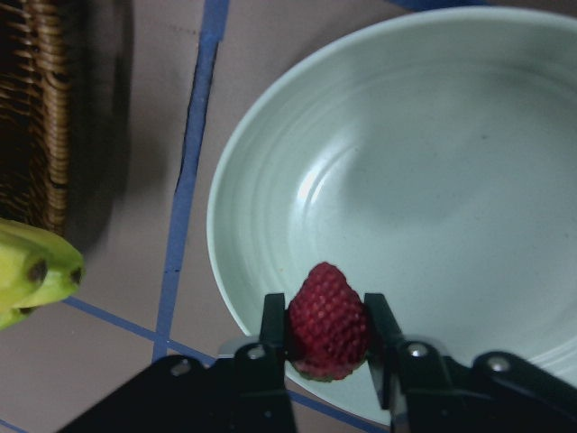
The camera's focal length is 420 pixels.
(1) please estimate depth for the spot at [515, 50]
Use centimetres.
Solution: Approximately 12.7 centimetres.
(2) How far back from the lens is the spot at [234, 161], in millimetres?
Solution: 162 millimetres.
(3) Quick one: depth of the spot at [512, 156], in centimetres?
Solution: I'd estimate 15.4 centimetres.
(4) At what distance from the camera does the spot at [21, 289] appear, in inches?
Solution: Maybe 5.4 inches.
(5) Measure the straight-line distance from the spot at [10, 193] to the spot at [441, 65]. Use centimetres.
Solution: About 22.1 centimetres apart.
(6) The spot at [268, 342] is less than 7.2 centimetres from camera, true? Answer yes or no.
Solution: no
